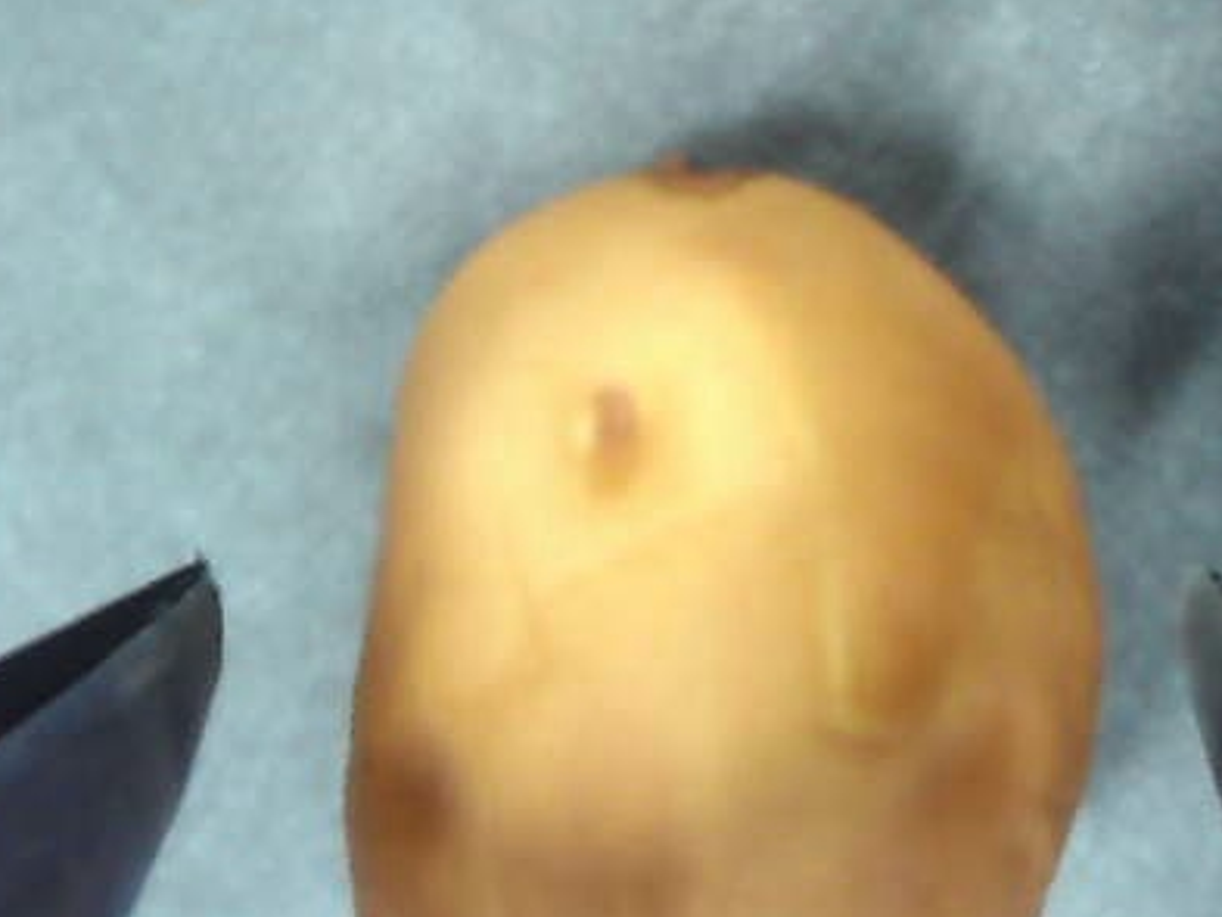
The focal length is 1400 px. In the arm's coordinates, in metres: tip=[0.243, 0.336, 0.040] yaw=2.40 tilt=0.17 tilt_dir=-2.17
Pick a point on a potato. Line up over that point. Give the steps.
Potato: at (735, 638)
Spot straight below the gripper: (738, 667)
Offset right in the image ≈ 0.000 m
Offset up in the image ≈ 0.011 m
Image right, in the arm's axes = (cos(yaw), sin(yaw)) = (cos(2.40), sin(2.40)) = (-0.737, 0.675)
Image up, in the arm's axes = (-sin(yaw), cos(yaw)) = (-0.675, -0.737)
Move = offset right * image right + offset up * image up = 0.000 * (-0.737, 0.675) + 0.011 * (-0.675, -0.737) = (-0.007, -0.008) m
New position = tip + move = (0.243, 0.336) + (-0.007, -0.008) = (0.236, 0.328) m
Length of the move = sqrt((-0.007)^2 + (-0.008)^2) = 0.011 m
Already lined up (within 0.02 m)? 0.011 < 0.02, so yes
